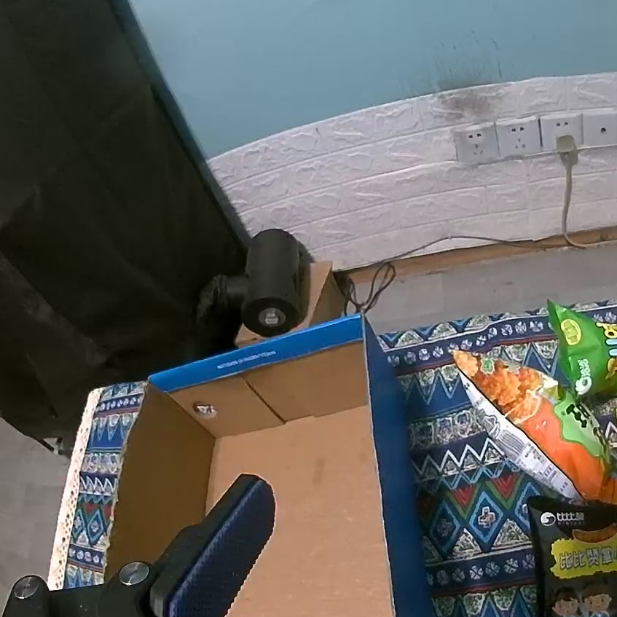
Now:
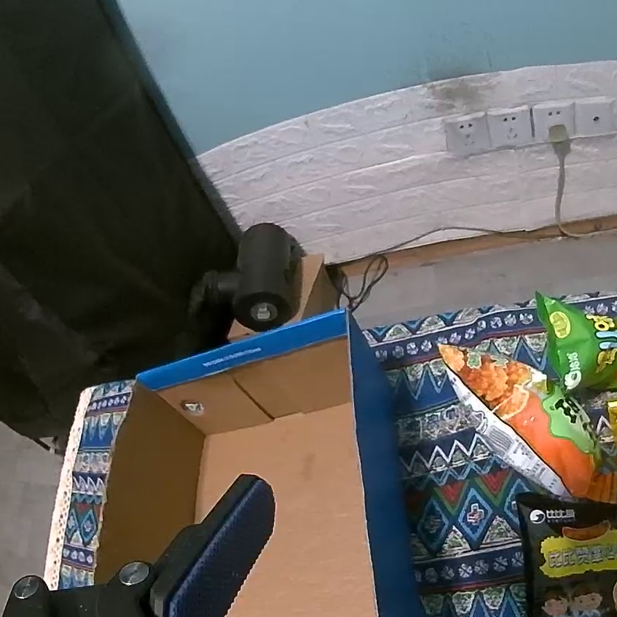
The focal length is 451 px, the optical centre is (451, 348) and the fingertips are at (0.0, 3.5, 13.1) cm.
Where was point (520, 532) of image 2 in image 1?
[531, 535]
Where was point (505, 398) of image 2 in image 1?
[517, 403]
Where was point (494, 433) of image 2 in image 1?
[507, 437]
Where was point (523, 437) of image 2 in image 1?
[535, 441]
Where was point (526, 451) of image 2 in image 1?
[538, 455]
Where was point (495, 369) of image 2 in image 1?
[508, 375]
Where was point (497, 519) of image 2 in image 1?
[508, 522]
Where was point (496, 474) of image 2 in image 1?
[507, 478]
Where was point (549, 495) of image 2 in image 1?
[560, 498]
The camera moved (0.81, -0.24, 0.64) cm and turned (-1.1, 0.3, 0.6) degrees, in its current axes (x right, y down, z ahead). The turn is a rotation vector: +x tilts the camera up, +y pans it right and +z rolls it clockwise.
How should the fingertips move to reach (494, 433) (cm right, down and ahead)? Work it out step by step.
Same point in image 1: (507, 437)
Lens distortion: small
Corrected for the turn = (507, 437) rotated by (1.1, -0.3, -0.6) degrees = (505, 427)
Parallax in x = 505 - 494 = 11 px
Pixels from centre = 505 - 451 = 54 px
Depth = (focal length * move right - pixels from centre * move ahead) / parallax = (451 * 0.81 - 54 * 0.64) / 11 = (365.31 - 34.56) / 11 = 330.75 / 11 = 30.1 cm
Right of the camera = (x - centre x) * depth / focal length = (494 - 451) * 30.1 / 451 = 2.9 cm
Down from the camera = (y - centre y) * depth / focal length = (433 - 348) * 30.1 / 451 = 5.7 cm
From the fingertips = (right, down, depth) - fingertips = (2.9, 5.7, 30.1) - (0.0, 3.5, 13.1) = (2.9, 2.2, 17.0) cm
Would the fingertips close on that exact spot? no
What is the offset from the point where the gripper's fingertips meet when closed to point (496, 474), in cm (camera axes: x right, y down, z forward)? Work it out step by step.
Same point in image 1: (507, 478)
Lens distortion: small
Corrected for the turn = (507, 478) rotated by (1.1, -0.3, -0.6) degrees = (506, 468)
Parallax in x = 506 - 496 = 10 px
Pixels from centre = 506 - 451 = 55 px
Depth = (focal length * move right - pixels from centre * move ahead) / parallax = (451 * 0.81 - 55 * 0.64) / 10 = (365.31 - 35.2) / 10 = 330.11 / 10 = 33.0 cm
Right of the camera ~ 3.4 cm
Down from the camera ~ 9.6 cm
From the fingertips = (right, down, depth) - fingertips = (3.4, 9.6, 33.0) - (0.0, 3.5, 13.1) = (3.4, 6.1, 19.9) cm
Would the fingertips close on that exact spot? no
